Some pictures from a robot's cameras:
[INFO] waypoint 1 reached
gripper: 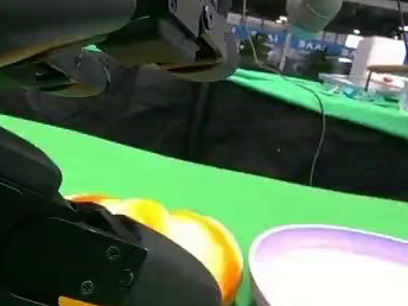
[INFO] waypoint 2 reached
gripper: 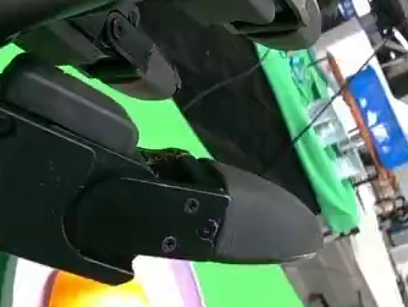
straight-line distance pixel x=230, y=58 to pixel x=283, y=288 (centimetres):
44.3
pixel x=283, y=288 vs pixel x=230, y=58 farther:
pixel x=230, y=58
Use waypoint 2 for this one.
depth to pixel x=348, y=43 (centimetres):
201.4
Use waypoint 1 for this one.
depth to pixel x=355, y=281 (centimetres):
29.5
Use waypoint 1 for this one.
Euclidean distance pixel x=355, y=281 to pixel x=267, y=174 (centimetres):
62.6
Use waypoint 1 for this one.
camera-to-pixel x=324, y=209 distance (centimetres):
47.5
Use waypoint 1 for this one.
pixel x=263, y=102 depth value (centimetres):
88.9
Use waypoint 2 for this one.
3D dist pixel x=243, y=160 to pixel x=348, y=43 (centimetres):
122.3
